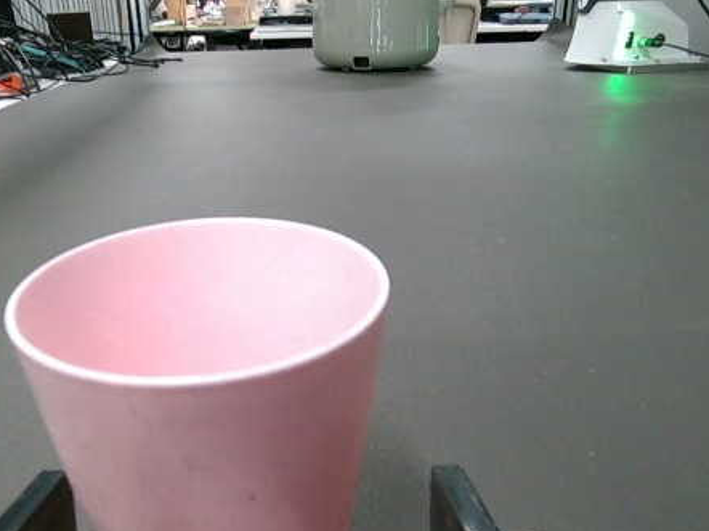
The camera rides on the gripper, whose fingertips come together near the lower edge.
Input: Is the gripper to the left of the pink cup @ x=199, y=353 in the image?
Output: No.
